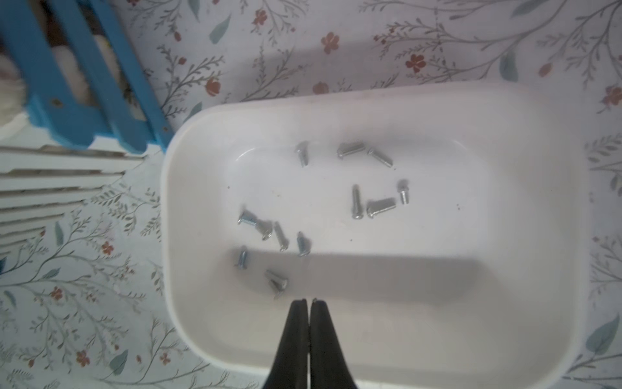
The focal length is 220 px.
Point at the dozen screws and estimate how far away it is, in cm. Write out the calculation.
Pixel: (380, 207)
Opposite edges: (366, 210), (396, 206)
Size in pixels = √((396 - 366)² + (210 - 206)²) = 30 px
Real size ≈ 2.5 cm
Distance from the camera = focal length · real size / size in pixels = 220 · 2.5 / 30 = 18.3 cm
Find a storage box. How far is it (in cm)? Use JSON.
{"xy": [545, 219], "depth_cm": 12.5}
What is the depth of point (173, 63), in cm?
22.0
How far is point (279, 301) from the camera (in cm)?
20.3
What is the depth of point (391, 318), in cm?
17.5
